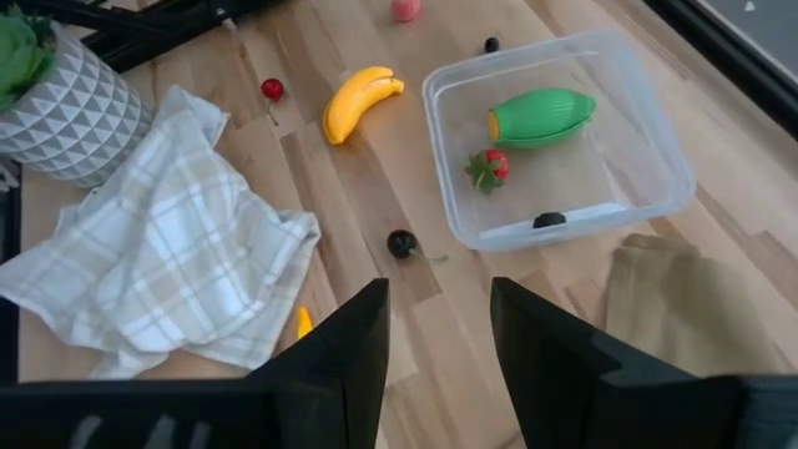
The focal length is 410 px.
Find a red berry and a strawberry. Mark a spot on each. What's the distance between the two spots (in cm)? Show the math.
Red berry: pixel (272, 89), depth ≈ 44.3 cm
Strawberry: pixel (489, 167), depth ≈ 34.0 cm
Offset in the image plane ≈ 24.0 cm
Depth offset = 44.3 - 34.0 = 10.3 cm
Distance = √(offset in the image plane² + depth offset²) = √(24.0² + 10.3²) = 26.1 cm
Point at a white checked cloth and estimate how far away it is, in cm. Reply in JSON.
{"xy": [167, 270], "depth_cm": 33.5}
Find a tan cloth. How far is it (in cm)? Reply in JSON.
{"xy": [682, 316], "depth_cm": 29.5}
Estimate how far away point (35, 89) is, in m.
0.34
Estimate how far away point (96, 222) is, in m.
0.36
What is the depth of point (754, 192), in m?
0.32
